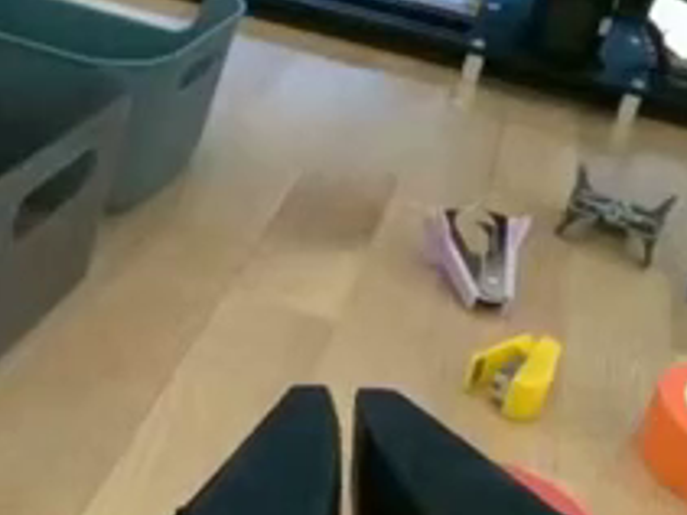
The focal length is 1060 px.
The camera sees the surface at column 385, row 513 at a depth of 86 mm.
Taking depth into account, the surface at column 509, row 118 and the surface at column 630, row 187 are 96 mm apart.
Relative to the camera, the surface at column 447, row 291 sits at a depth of 477 mm.
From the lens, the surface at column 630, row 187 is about 626 mm away.
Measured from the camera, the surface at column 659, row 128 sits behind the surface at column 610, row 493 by 342 mm.
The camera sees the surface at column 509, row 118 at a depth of 685 mm.
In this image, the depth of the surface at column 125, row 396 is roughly 365 mm.
